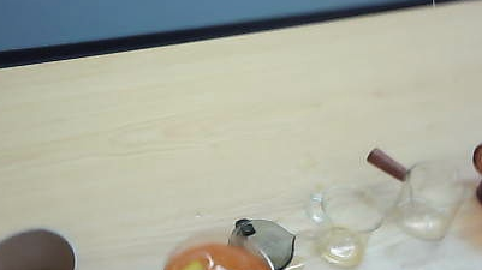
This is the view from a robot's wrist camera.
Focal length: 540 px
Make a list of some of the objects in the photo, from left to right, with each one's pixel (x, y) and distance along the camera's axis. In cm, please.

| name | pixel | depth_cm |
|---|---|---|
| clear glass cup | [345, 216] | 59.7 |
| clear glass cup | [430, 197] | 62.4 |

